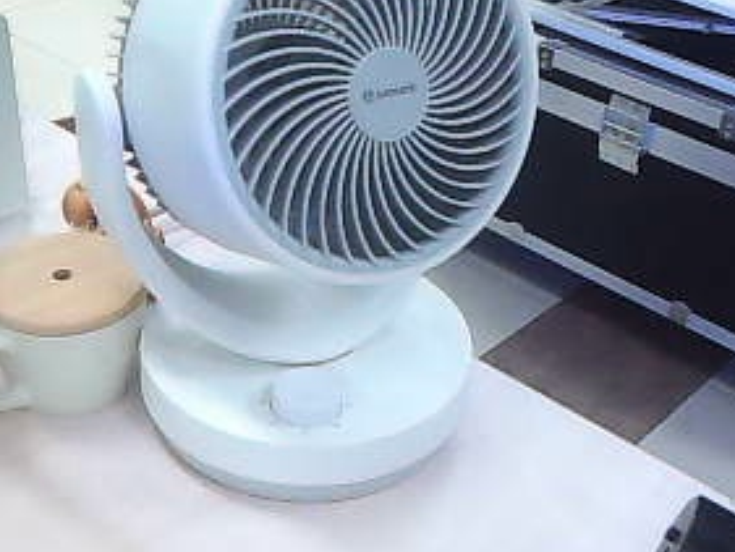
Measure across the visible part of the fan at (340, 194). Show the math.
Physical size: about 22.2 cm
Edges: (92, 194), (503, 194)
Size in pixels = 503 - 92 = 411 px
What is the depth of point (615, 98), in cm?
188.1
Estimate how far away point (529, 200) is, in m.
2.09
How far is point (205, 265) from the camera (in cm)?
69.2
